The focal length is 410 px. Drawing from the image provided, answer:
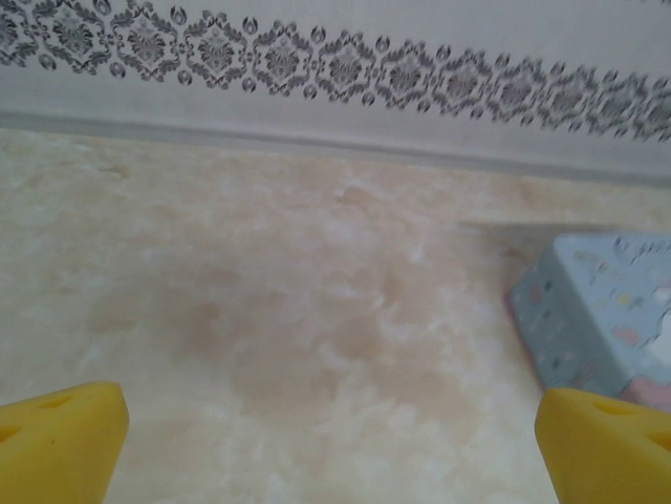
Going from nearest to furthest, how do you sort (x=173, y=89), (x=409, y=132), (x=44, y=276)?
(x=44, y=276), (x=173, y=89), (x=409, y=132)

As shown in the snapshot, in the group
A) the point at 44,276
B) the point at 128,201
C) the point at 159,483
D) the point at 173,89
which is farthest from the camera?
the point at 173,89

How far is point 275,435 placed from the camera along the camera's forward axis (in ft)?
0.83

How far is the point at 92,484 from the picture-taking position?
3.25 inches

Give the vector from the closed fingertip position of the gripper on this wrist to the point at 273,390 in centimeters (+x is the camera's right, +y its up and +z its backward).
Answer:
(-3.7, -5.3, -17.5)

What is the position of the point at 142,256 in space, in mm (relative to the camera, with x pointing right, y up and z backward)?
(-143, -1, -314)

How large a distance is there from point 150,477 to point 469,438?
19.6 cm

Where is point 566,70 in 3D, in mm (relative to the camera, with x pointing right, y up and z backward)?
(238, 184, -407)

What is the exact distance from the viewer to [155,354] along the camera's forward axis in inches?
10.64

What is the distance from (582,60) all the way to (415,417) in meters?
0.38

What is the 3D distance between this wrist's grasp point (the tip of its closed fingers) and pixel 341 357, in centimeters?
20.0

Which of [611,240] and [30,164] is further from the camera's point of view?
[30,164]

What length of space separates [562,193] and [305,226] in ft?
0.96

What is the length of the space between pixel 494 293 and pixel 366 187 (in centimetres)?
15.2

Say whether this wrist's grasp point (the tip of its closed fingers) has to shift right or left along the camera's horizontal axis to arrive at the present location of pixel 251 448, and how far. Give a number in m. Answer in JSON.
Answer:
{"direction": "left", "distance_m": 0.047}

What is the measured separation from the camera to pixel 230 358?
0.908ft

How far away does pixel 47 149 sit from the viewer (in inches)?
14.40

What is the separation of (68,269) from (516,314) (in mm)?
342

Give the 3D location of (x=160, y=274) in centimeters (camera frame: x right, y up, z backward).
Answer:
(-12.5, -1.4, -30.7)

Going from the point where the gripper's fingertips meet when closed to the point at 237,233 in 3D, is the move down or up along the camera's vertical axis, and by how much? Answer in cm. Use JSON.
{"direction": "up", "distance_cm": 5.2}

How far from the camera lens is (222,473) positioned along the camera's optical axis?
23.5 cm

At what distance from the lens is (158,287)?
0.30m

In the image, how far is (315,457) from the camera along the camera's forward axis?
248 millimetres

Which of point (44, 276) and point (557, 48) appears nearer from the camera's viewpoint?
point (44, 276)

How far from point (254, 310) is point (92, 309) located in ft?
0.36

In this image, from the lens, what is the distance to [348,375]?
0.28 metres

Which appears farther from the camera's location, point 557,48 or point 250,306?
point 557,48
